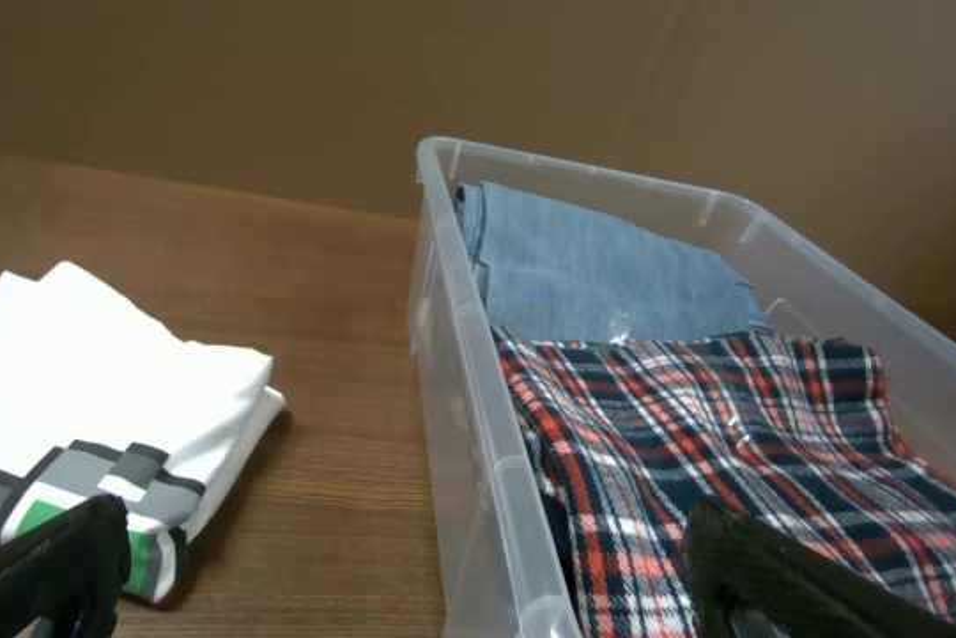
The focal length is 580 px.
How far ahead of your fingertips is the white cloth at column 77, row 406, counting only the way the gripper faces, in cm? 15.7 cm
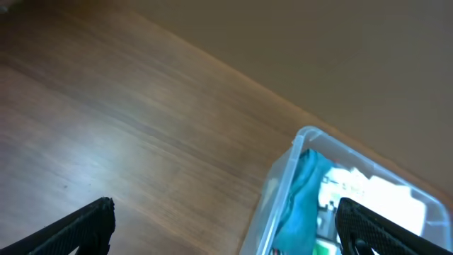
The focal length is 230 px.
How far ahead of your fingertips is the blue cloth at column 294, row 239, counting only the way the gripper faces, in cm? 15.0 cm
